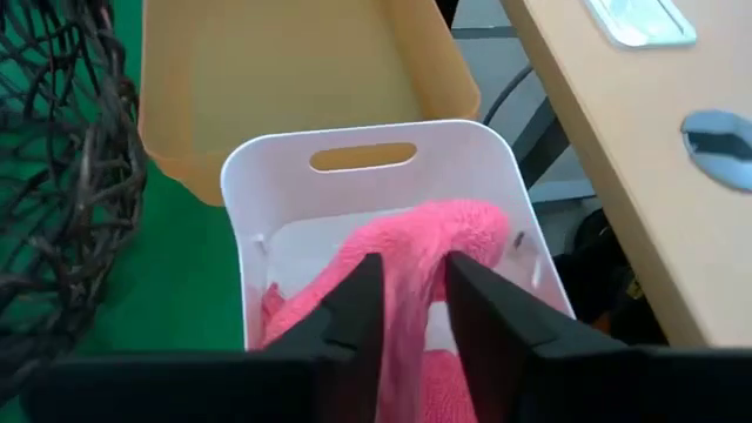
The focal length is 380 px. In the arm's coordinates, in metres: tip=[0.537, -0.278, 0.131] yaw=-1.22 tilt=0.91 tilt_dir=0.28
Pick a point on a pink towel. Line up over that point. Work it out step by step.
Pink towel: pixel (410, 240)
Going straight down, the gripper lands at: (409, 274)
Gap right in the image ≈ 0.001 m
Gap up in the image ≈ 0.011 m
Image right, in the arm's axes = (cos(yaw), sin(yaw)) = (cos(-1.22), sin(-1.22)) = (0.344, -0.939)
Image up, in the arm's axes = (-sin(yaw), cos(yaw)) = (0.939, 0.344)
Move = gap right × image right + gap up × image up = 0.001 × (0.344, -0.939) + 0.011 × (0.939, 0.344) = (0.011, 0.003) m
New position = tip + move = (0.537, -0.278) + (0.011, 0.003) = (0.548, -0.275) m
Length of the move = √(0.011² + 0.003²) = 0.011 m
Lined up to begin with (within 0.02 m)? 0.011 < 0.02, so yes
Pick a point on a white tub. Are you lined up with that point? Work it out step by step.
White tub: pixel (282, 176)
Going straight down, the gripper lands at: (409, 274)
Gap right in the image ≈ -0.052 m
Gap up in the image ≈ 0.079 m
Image right, in the arm's axes = (cos(yaw), sin(yaw)) = (cos(-1.22), sin(-1.22)) = (0.344, -0.939)
Image up, in the arm's axes = (-sin(yaw), cos(yaw)) = (0.939, 0.344)
Move = gap right × image right + gap up × image up = -0.052 × (0.344, -0.939) + 0.079 × (0.939, 0.344) = (0.056, 0.076) m
New position = tip + move = (0.537, -0.278) + (0.056, 0.076) = (0.593, -0.202) m
Length of the move = √(0.056² + 0.076²) = 0.094 m
Lined up (within 0.02 m)? 0.094 ≥ 0.02, so no
